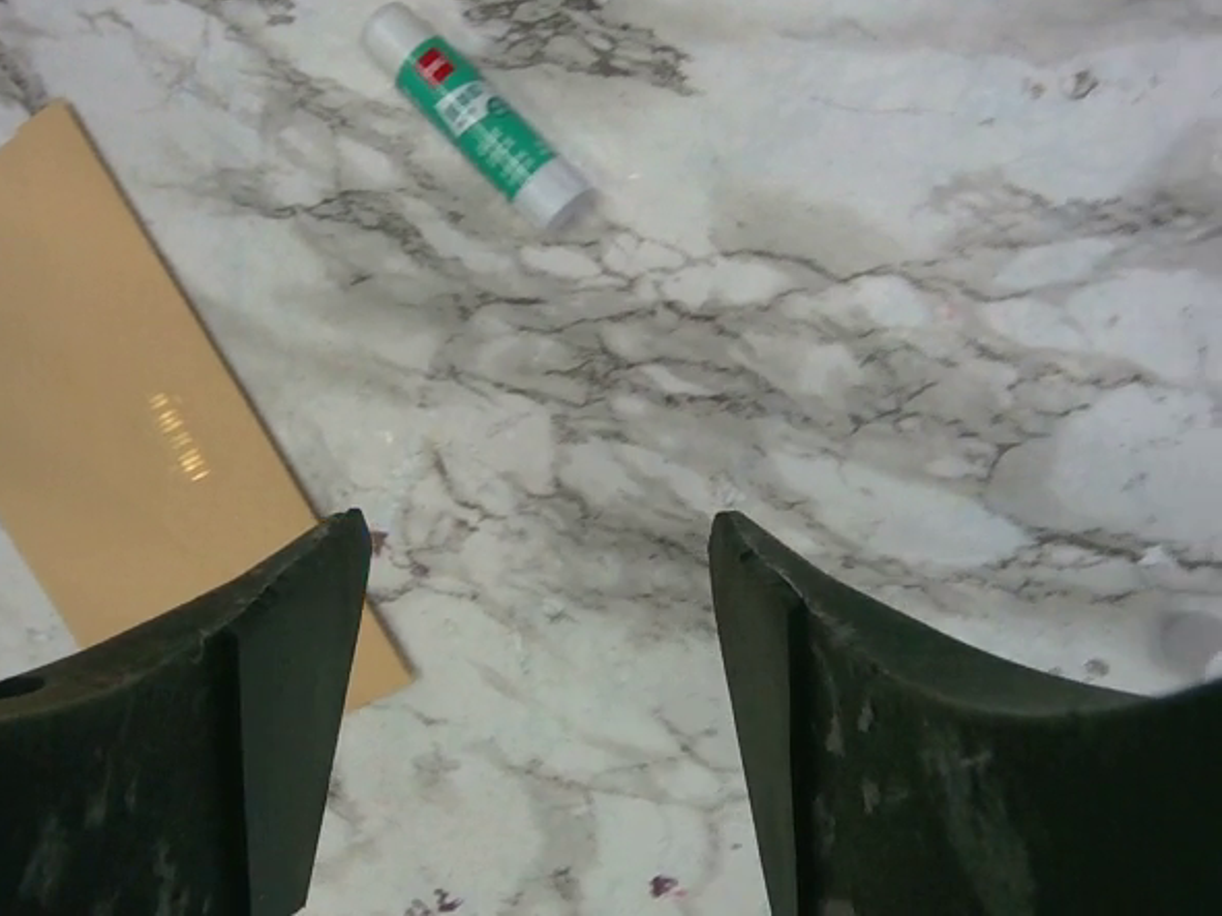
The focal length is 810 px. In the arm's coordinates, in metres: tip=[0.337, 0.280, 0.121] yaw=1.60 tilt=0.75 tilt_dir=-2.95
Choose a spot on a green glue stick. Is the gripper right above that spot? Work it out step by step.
Green glue stick: pixel (439, 79)
Spot straight below the gripper: (602, 444)
Error right in the image ≈ -0.041 m
Error up in the image ≈ 0.105 m
Image right, in the arm's axes = (cos(yaw), sin(yaw)) = (cos(1.60), sin(1.60)) = (-0.029, 1.000)
Image up, in the arm's axes = (-sin(yaw), cos(yaw)) = (-1.000, -0.029)
Move = error right × image right + error up × image up = -0.041 × (-0.029, 1.000) + 0.105 × (-1.000, -0.029) = (-0.104, -0.044) m
New position = tip + move = (0.337, 0.280) + (-0.104, -0.044) = (0.233, 0.236) m
Length of the move = √((-0.104)² + (-0.044)²) = 0.113 m
Lined up (within 0.02 m)? 0.113 ≥ 0.02, so no
